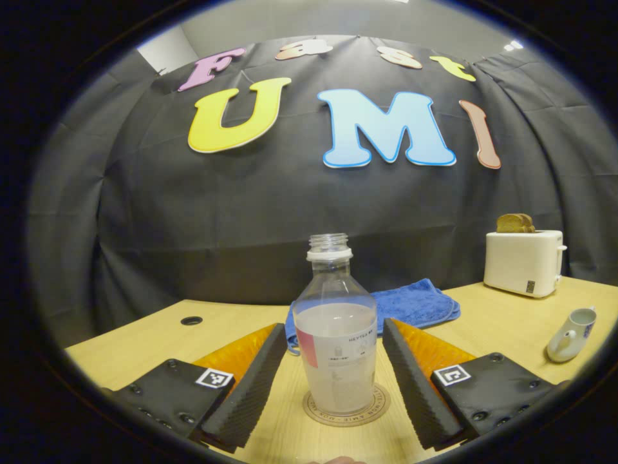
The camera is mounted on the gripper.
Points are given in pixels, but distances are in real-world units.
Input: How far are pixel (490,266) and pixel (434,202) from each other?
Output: About 0.255 m
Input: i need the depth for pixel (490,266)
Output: About 0.375 m
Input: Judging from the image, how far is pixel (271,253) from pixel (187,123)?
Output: About 0.587 m
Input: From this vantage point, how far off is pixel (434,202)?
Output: About 0.450 m
